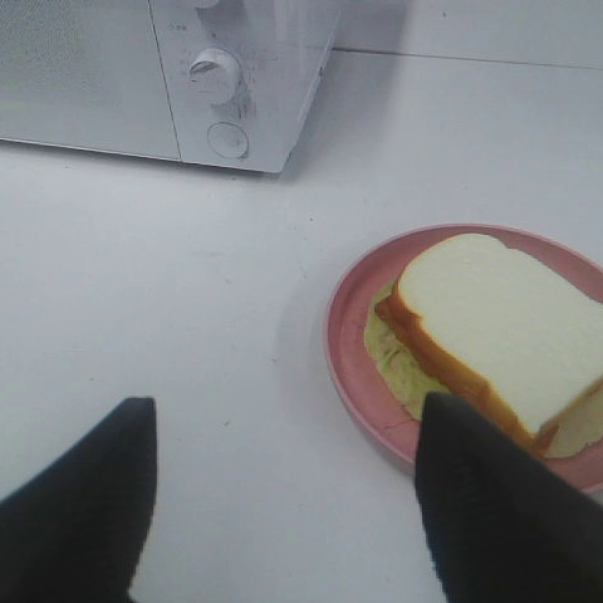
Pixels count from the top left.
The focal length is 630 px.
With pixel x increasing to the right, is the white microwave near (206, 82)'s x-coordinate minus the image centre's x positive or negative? Negative.
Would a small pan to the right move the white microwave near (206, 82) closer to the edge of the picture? Yes.
